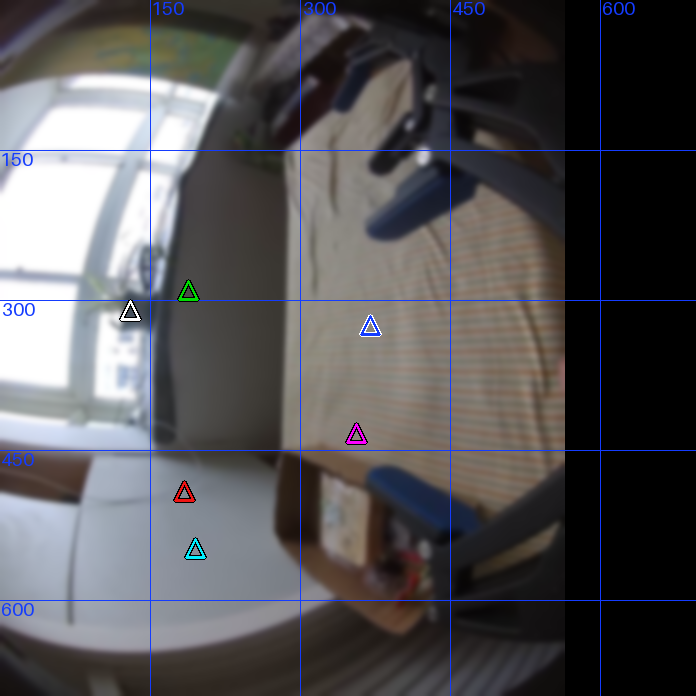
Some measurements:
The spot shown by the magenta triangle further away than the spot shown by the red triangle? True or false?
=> False
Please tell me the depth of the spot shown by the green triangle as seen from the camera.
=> About 76.6 centimeters
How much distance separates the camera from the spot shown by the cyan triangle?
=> About 31.6 centimeters
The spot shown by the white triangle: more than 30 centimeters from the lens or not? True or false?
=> True
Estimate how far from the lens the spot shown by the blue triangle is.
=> About 31.8 centimeters
